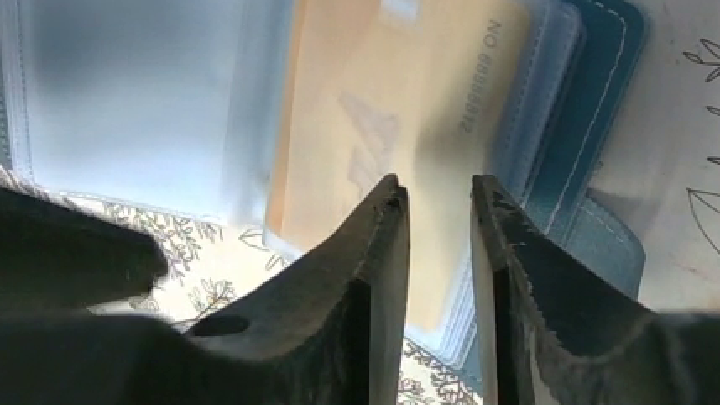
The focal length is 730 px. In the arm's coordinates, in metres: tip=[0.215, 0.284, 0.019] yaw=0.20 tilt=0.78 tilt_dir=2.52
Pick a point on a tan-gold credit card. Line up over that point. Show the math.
Tan-gold credit card: pixel (408, 39)
Spot straight below the gripper: (453, 182)
Gap right in the image ~ -0.010 m
Gap up in the image ~ 0.030 m
Image right, in the arm's axes = (cos(yaw), sin(yaw)) = (cos(0.20), sin(0.20)) = (0.980, 0.199)
Image up, in the arm's axes = (-sin(yaw), cos(yaw)) = (-0.199, 0.980)
Move = gap right * image right + gap up * image up = -0.010 * (0.980, 0.199) + 0.030 * (-0.199, 0.980) = (-0.016, 0.027) m
Target = tip + move = (0.215, 0.284) + (-0.016, 0.027) = (0.199, 0.311) m
Length of the move = sqrt((-0.016)**2 + 0.027**2) = 0.031 m
Lined up to begin with (within 0.02 m)? 0.031 >= 0.02, so no
